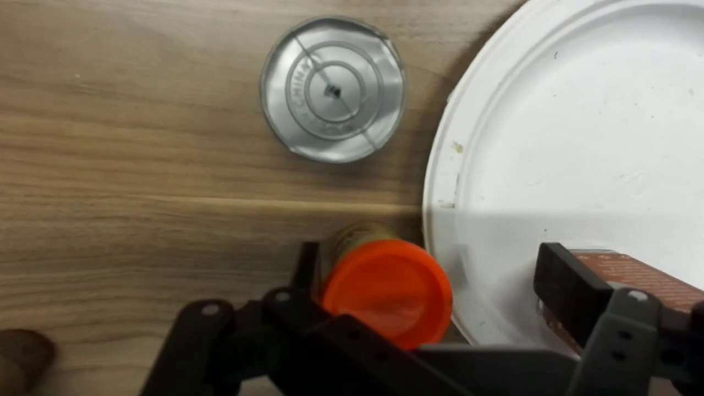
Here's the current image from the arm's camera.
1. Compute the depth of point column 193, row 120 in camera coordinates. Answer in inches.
~7.1 inches
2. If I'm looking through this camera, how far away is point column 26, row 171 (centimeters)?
~17.9 centimeters
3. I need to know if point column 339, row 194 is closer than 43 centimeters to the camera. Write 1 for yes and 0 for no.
1
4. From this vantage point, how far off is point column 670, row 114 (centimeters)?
~20.4 centimeters
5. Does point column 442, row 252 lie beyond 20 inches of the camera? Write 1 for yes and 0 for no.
0
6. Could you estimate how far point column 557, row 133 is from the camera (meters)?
~0.200 meters
